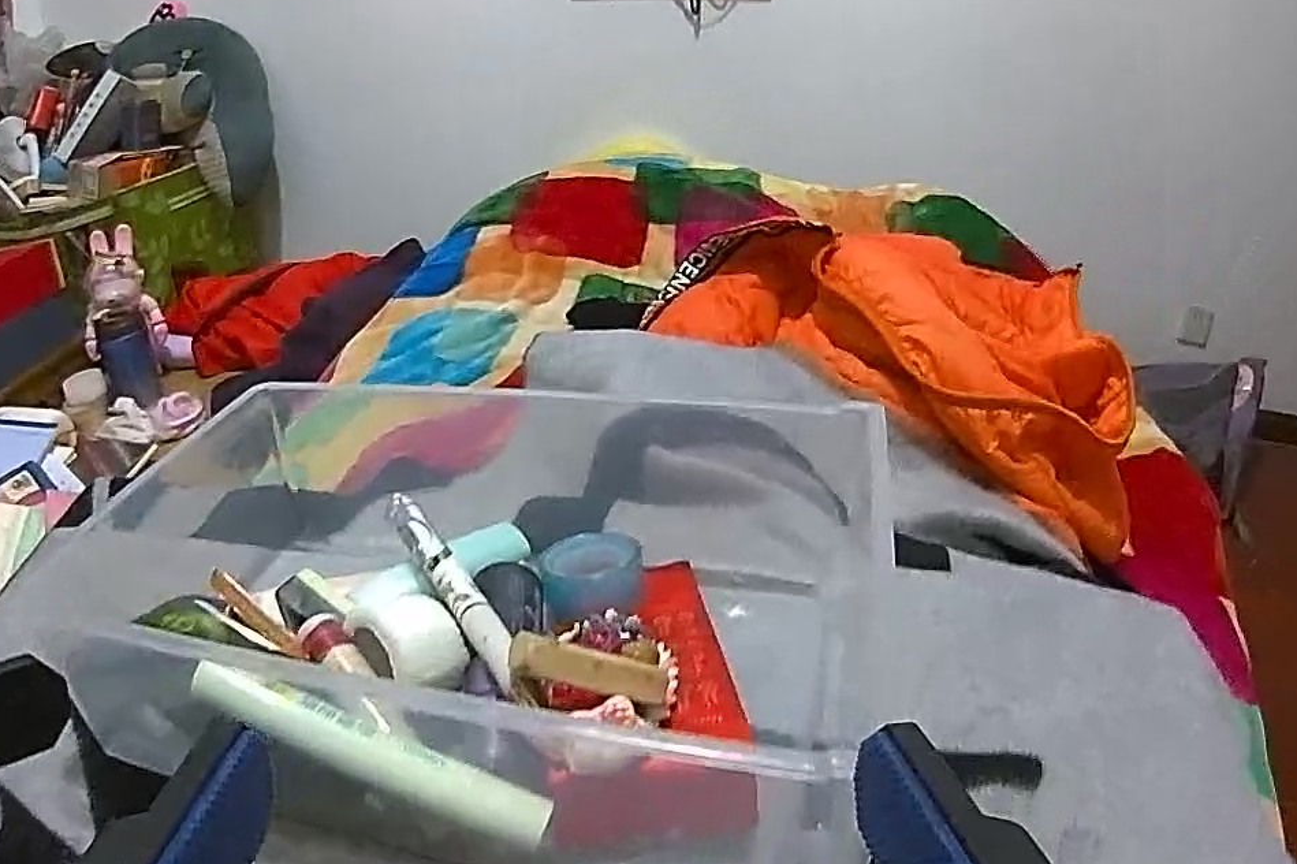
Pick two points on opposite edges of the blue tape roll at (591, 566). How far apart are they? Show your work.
True size: about 3.6 cm
Edges: (541, 586), (643, 563)
Size in the image = sqrt((643 - 541)^2 + (586 - 563)^2) = 105 px
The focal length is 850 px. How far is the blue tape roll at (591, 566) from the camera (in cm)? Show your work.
Depth = focal length * true size / size in the image = 850 * 3.6 / 105 = 29.1 cm
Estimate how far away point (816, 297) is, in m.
0.56
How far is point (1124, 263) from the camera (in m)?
1.48
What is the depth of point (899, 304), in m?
0.50
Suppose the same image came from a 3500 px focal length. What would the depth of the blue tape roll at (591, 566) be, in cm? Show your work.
Depth = focal length * true size / size in the image = 3500 * 3.6 / 105 = 120.0 cm
